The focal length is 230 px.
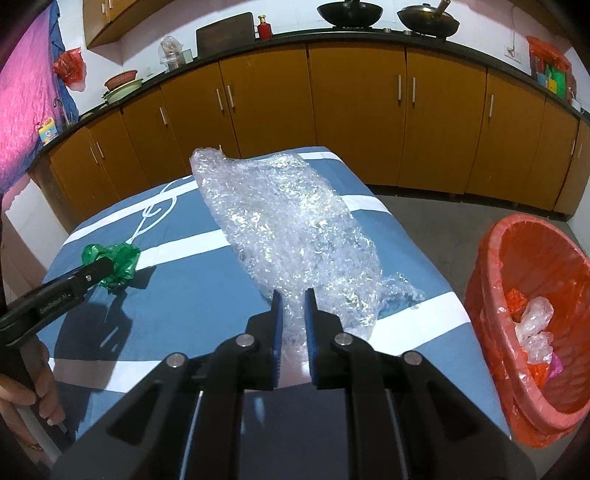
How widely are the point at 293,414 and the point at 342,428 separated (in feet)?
0.10

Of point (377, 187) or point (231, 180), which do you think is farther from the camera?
point (377, 187)

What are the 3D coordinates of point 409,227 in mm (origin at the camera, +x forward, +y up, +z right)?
(884, 58, 498)

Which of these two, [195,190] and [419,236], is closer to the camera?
[195,190]

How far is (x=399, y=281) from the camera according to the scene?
147 mm

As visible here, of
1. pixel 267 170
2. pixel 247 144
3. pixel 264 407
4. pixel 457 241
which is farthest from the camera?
pixel 247 144

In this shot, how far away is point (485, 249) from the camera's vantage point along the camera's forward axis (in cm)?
16.6

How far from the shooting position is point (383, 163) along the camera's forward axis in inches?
36.23

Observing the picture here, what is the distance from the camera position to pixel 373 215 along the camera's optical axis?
0.21 meters

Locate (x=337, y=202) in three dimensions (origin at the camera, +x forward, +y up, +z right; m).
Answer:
(0.162, 0.028, 0.032)

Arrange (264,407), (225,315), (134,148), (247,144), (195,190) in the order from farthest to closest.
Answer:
1. (134,148)
2. (247,144)
3. (195,190)
4. (225,315)
5. (264,407)

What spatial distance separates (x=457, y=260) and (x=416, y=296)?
0.81m

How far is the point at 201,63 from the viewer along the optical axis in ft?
2.33

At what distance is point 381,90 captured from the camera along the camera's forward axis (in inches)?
27.19

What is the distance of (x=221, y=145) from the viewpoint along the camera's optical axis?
1.02 m

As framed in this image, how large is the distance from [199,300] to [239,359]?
11.5 centimetres

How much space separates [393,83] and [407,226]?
600 mm

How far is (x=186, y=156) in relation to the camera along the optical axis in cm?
109.4

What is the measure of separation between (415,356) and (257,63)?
3.301 ft

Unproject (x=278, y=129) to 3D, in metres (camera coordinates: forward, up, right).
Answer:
(0.909, 0.488, -0.064)

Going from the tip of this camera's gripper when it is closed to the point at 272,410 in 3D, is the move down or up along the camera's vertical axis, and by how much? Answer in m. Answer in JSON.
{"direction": "down", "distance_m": 0.060}

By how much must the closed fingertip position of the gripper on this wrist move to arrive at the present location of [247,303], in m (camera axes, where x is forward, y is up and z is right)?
(0.030, -0.009, -0.035)

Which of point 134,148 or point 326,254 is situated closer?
point 326,254

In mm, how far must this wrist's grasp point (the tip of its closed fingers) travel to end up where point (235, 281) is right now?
66

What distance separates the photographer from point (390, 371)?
0.06 meters

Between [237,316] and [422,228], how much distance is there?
3.085 ft

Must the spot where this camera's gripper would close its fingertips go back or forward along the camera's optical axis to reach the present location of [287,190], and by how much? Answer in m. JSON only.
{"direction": "forward", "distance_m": 0.031}
